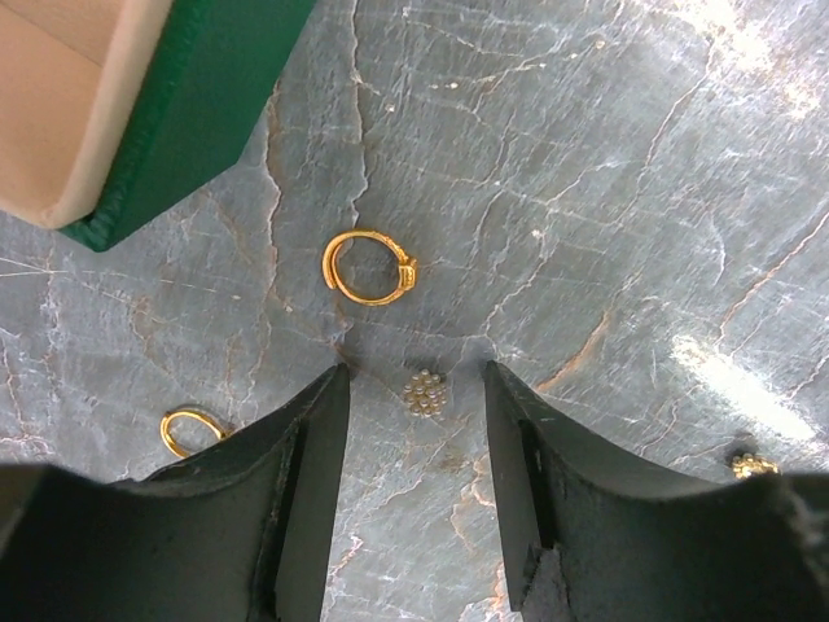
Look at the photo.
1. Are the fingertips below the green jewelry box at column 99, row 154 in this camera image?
Yes.
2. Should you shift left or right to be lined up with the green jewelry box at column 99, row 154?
I'd say left.
